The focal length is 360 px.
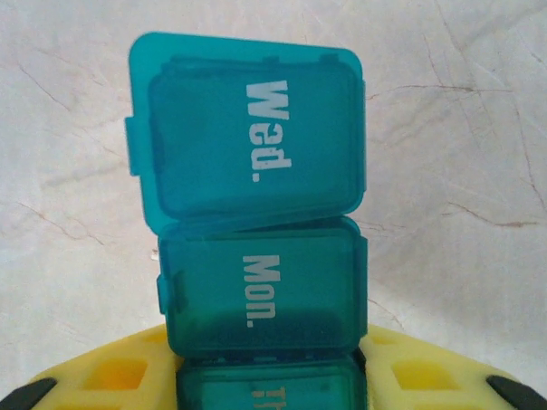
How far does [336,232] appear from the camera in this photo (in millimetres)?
64

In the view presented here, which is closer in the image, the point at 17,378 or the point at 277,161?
the point at 277,161

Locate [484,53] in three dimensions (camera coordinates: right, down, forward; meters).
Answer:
(0.080, -0.058, 0.137)

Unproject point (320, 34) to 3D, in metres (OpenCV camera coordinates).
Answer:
(0.021, -0.076, 0.159)

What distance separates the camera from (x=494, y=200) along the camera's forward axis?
5.27 inches

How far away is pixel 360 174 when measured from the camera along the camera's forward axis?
2.53 inches

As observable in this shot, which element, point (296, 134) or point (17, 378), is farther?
point (17, 378)

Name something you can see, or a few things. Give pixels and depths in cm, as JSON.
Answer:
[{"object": "teal pill box", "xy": [190, 303], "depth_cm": 6.8}]

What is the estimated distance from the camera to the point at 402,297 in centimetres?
14.3

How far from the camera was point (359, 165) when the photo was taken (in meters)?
0.064

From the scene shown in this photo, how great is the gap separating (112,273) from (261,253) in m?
0.157

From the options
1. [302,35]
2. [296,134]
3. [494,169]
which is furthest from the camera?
[302,35]

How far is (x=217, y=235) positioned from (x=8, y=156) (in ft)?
0.756

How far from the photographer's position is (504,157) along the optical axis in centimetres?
13.3

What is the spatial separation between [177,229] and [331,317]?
0.108 feet

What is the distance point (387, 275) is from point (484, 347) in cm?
4.2

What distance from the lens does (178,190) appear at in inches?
2.56

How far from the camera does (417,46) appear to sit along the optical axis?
0.475 feet
